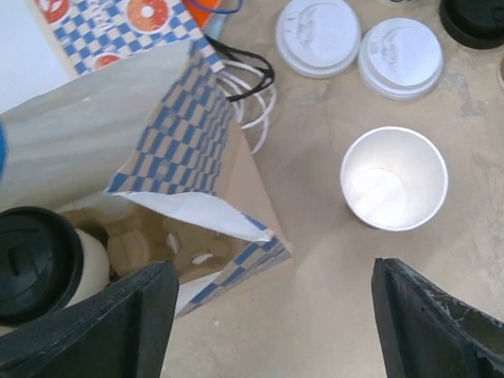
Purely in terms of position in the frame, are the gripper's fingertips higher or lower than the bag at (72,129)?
Lower.
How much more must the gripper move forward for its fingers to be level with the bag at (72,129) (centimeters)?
About 12.7 cm.
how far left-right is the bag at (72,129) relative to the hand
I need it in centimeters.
12.7 cm to the left.
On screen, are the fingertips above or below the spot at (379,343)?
Above.
